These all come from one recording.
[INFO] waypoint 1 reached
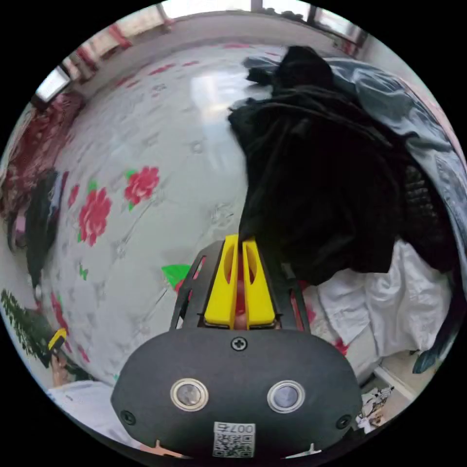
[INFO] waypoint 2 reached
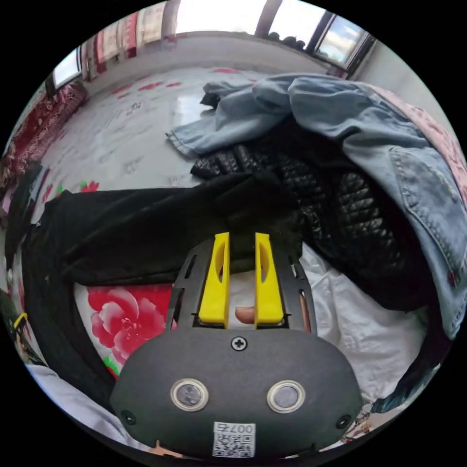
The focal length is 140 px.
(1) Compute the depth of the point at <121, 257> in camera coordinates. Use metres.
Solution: Around 0.22 m.
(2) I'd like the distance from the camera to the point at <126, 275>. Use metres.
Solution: Around 0.22 m.
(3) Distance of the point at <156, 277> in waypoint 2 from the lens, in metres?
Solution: Around 0.22 m.
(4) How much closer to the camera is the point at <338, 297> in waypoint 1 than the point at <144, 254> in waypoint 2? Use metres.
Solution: 0.13 m.
